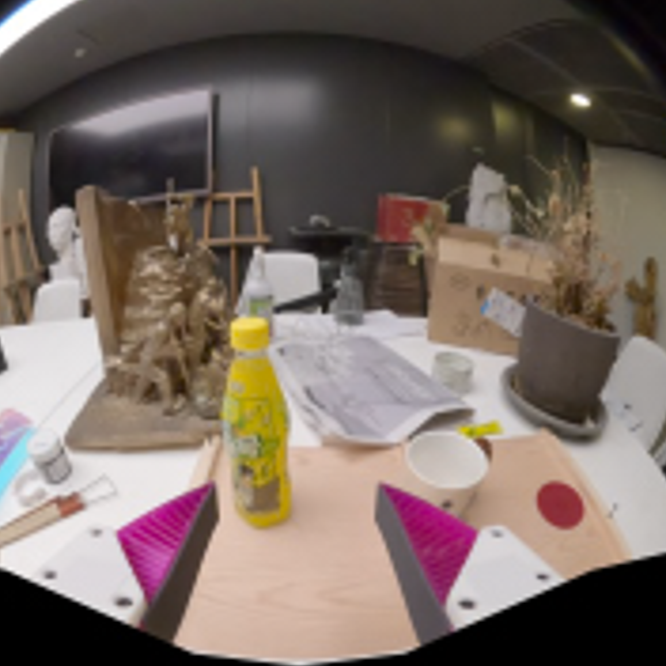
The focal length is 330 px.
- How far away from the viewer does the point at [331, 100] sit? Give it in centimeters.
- The point at [331, 100] sits about 203.2 cm away.
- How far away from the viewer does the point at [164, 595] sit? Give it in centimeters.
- The point at [164, 595] sits about 6.2 cm away.
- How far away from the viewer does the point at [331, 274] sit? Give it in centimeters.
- The point at [331, 274] sits about 206.0 cm away.
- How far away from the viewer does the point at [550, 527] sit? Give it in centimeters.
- The point at [550, 527] sits about 29.4 cm away.
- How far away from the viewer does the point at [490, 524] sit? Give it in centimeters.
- The point at [490, 524] sits about 31.8 cm away.
